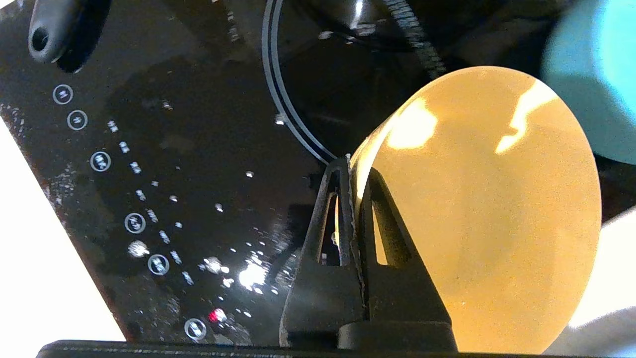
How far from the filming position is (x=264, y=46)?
0.21 m

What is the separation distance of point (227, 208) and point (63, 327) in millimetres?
142

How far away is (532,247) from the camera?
15.8 centimetres

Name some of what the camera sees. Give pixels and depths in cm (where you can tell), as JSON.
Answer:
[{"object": "black cooktop", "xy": [198, 149], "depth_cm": 21.2}, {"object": "teal-blue bowl", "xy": [592, 74]}, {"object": "pale yellow bowl", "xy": [487, 209], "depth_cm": 17.1}]

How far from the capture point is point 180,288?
212mm

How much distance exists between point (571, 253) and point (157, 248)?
0.763 feet

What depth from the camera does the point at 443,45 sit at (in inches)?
8.06

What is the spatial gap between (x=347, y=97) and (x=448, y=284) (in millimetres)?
126

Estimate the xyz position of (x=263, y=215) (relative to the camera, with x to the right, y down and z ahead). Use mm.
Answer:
(-36, 21, 210)

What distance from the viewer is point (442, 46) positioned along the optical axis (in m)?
0.20

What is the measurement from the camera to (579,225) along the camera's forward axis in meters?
0.14

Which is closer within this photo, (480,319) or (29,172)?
(480,319)

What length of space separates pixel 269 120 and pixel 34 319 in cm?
21.2

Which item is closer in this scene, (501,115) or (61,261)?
(501,115)

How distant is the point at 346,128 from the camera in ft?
0.68

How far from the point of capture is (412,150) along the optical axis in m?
0.17

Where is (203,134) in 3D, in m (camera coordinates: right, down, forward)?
(-0.076, -0.032, 0.211)
